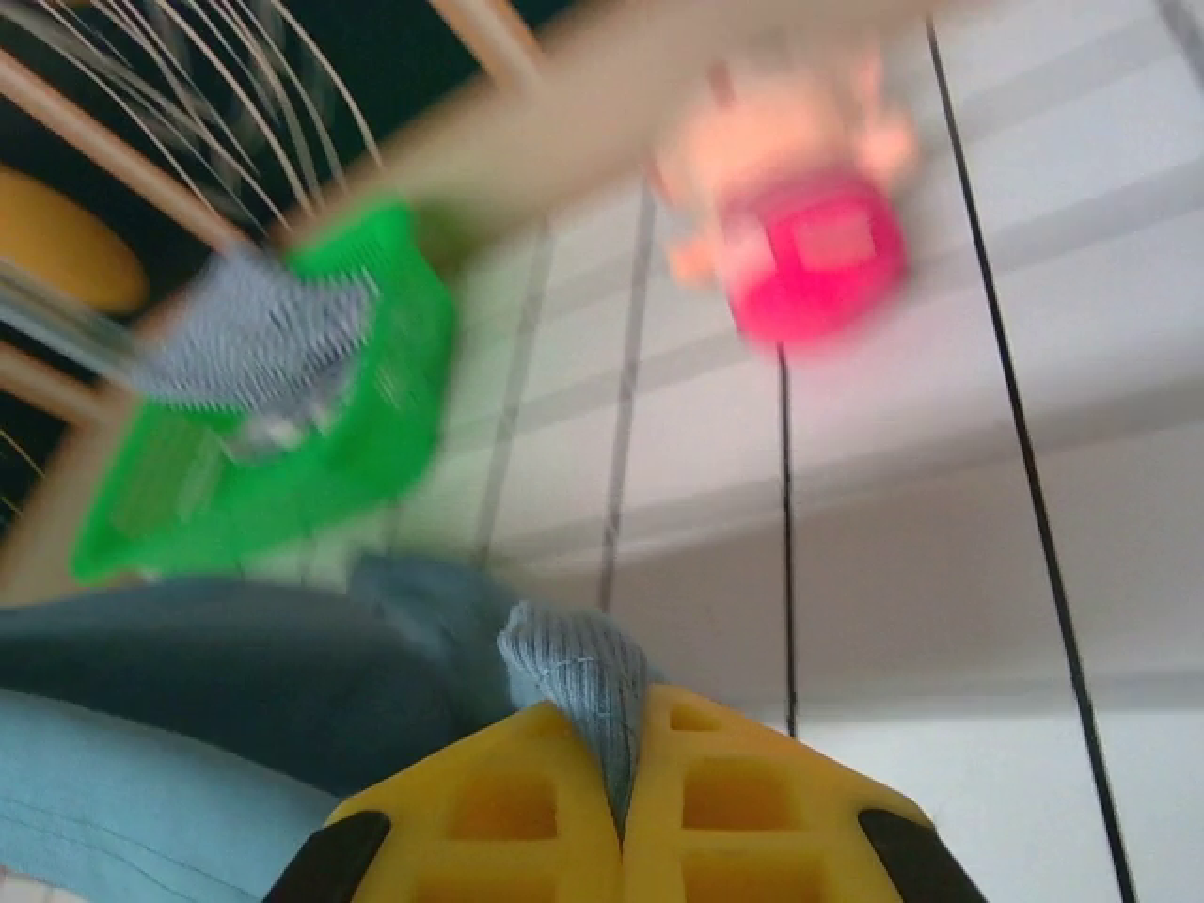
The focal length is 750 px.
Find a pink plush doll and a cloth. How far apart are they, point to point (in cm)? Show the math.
Pink plush doll: at (783, 160), depth ≈ 35.4 cm
Cloth: at (260, 333), depth ≈ 64.5 cm
Offset across the image ≈ 38.6 cm
Depth offset = 64.5 - 35.4 = 29.1 cm
Straight-line distance = sqrt(offset across the image^2 + depth offset^2) = sqrt(38.6^2 + 29.1^2) = 48.3 cm
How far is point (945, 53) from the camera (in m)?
0.43
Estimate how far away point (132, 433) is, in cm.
68.8
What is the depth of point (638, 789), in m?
0.07
